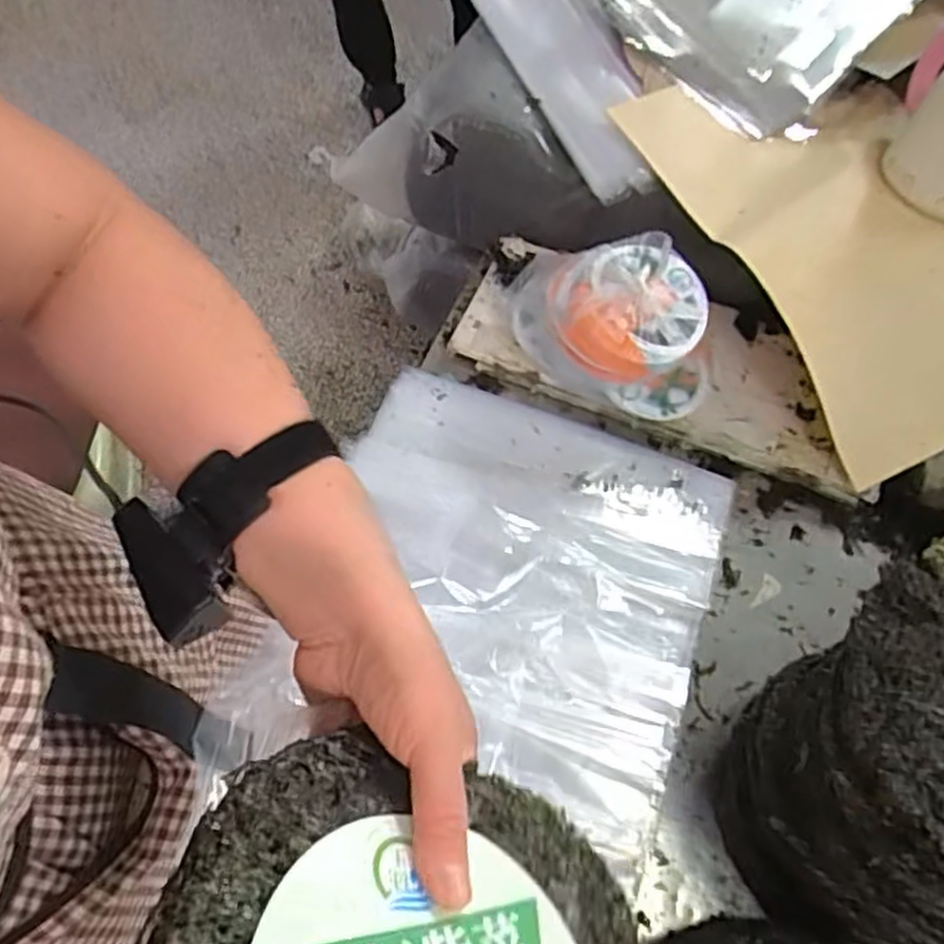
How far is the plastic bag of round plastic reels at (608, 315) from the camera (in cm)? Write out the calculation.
Endpoints: (509, 322), (708, 322)
Real size ≈ 19.6 cm
Size in pixels = 708 - 509 = 199 px
Focal length ≈ 760 px
Distance from the camera = focal length · real size / size in pixels = 760 · 19.6 / 199 = 74.9 cm
